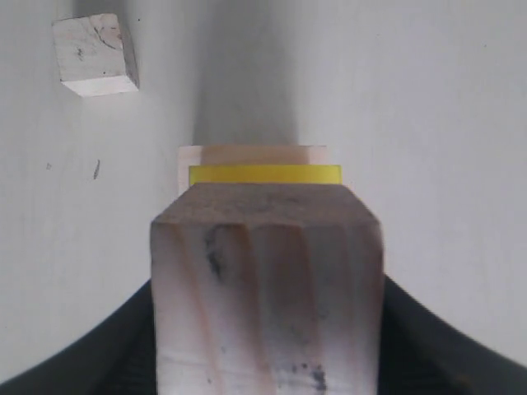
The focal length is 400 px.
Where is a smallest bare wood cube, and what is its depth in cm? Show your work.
Position in the image: (268, 277)
Edges: (152, 289), (382, 289)
Size in the image = 382 − 152 = 230 px
Actual size ≈ 4.5 cm
Distance = focal length × actual size ÷ size in the image = 400 × 4.5 ÷ 230 = 7.8 cm
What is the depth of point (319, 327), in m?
0.078
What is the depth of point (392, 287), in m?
0.095
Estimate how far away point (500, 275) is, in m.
0.324
